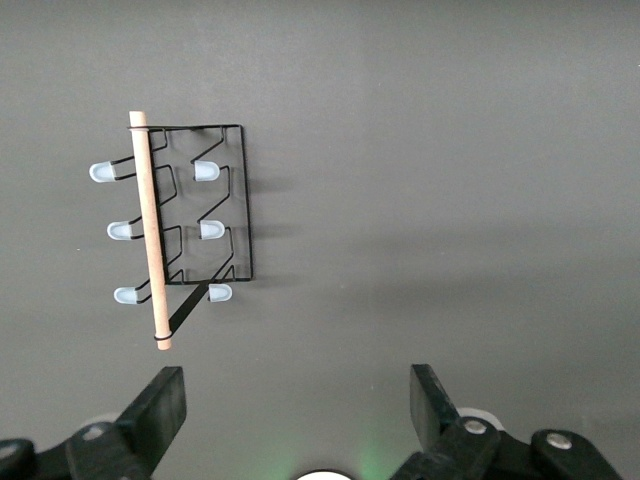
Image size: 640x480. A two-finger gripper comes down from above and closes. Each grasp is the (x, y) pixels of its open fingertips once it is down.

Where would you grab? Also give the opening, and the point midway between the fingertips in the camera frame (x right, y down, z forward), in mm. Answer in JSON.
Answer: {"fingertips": [[140, 251], [187, 248]], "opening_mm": 54, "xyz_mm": [-178, 6, 433]}

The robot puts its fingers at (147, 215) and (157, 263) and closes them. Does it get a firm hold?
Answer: No

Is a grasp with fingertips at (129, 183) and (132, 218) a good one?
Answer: No

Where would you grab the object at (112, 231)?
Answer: [[134, 207], [134, 241]]

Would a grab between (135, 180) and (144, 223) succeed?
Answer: No

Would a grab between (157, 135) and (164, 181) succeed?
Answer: No

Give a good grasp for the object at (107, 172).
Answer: [[115, 150], [119, 188]]

